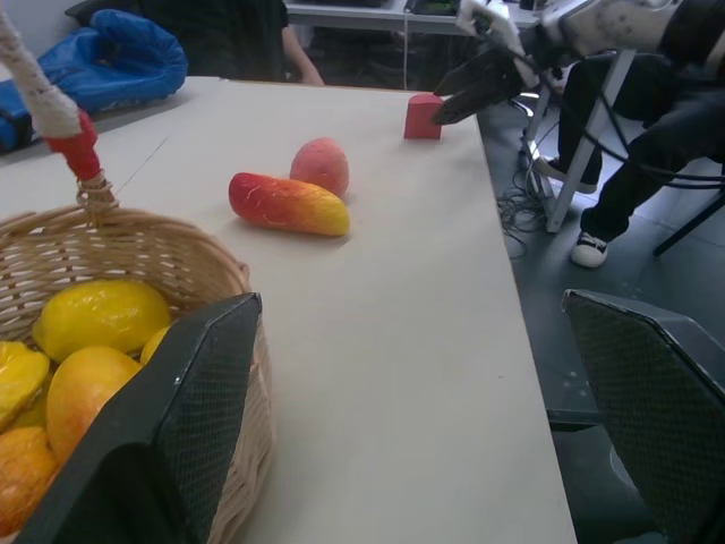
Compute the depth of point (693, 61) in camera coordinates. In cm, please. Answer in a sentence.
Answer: Point (693, 61) has a depth from the camera of 38.1 centimeters.
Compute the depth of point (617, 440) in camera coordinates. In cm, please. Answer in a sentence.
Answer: Point (617, 440) has a depth from the camera of 8.2 centimeters.
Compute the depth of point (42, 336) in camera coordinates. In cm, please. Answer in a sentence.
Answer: Point (42, 336) has a depth from the camera of 27.8 centimeters.
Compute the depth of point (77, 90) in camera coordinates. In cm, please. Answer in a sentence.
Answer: Point (77, 90) has a depth from the camera of 62.4 centimeters.
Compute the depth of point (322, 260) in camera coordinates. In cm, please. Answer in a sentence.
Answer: Point (322, 260) has a depth from the camera of 41.4 centimeters.
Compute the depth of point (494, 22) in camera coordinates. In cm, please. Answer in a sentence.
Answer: Point (494, 22) has a depth from the camera of 44.5 centimeters.
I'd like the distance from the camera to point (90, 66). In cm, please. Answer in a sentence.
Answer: From where the picture was taken, point (90, 66) is about 67.4 centimeters away.
